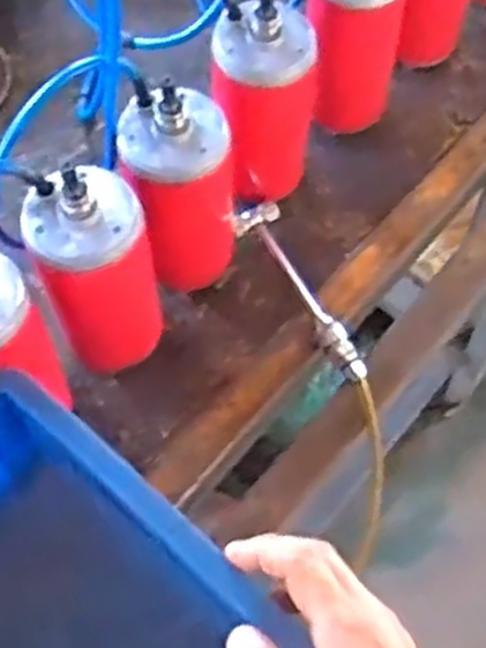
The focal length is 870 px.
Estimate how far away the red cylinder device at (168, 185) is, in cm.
64.8
